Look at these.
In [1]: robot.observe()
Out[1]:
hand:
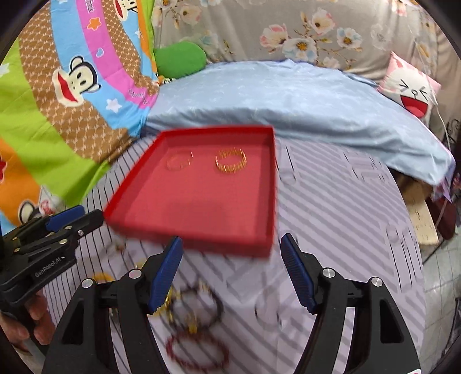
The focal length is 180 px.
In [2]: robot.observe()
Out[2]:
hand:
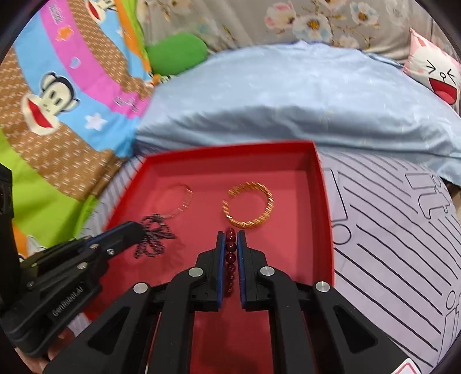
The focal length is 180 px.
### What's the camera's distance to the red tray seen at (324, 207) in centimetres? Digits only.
13.5

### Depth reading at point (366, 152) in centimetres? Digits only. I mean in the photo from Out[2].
26.8

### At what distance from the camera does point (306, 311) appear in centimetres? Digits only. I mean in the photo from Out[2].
6.5

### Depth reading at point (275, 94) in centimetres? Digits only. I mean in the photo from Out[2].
30.9

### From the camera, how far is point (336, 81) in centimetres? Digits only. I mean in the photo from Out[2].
32.0

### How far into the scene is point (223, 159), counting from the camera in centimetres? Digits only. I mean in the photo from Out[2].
22.9

